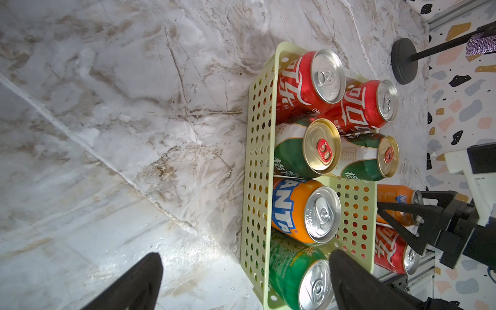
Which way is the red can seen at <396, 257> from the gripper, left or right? Right
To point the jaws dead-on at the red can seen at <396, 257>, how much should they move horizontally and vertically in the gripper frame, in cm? Right: 23.7 cm and down: 15.9 cm
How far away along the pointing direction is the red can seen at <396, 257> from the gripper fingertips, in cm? 11.6 cm
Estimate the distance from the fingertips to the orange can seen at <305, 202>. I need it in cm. 9.6 cm
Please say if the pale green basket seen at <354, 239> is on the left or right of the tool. Right
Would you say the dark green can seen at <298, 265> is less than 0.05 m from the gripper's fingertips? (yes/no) No
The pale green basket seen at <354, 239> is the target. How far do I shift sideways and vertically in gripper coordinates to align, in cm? Right: 18.9 cm and down: 16.1 cm
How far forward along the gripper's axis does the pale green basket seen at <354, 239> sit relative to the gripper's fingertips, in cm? 15.0 cm
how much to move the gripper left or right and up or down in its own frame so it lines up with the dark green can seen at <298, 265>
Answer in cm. Right: 5.4 cm and down: 7.9 cm
